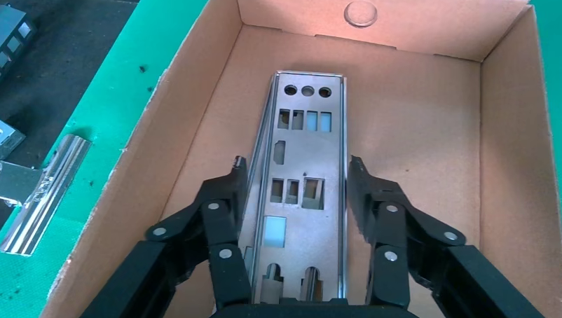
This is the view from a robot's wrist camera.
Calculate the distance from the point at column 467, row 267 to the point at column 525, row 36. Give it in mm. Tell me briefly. Estimated: 160 mm.
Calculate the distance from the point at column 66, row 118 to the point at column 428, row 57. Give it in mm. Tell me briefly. Estimated: 339 mm.
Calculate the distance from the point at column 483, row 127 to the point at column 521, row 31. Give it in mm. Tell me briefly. Estimated: 60 mm.
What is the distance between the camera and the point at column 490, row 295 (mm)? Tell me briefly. Its depth is about 82 mm.
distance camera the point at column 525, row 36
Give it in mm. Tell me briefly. Somewhere near 176 mm.
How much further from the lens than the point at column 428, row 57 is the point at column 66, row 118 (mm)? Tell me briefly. The point at column 66, row 118 is farther by 80 mm.
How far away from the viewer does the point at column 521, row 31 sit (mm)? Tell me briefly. About 182 mm.
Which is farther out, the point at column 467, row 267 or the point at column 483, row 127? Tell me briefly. The point at column 483, row 127 is further away.
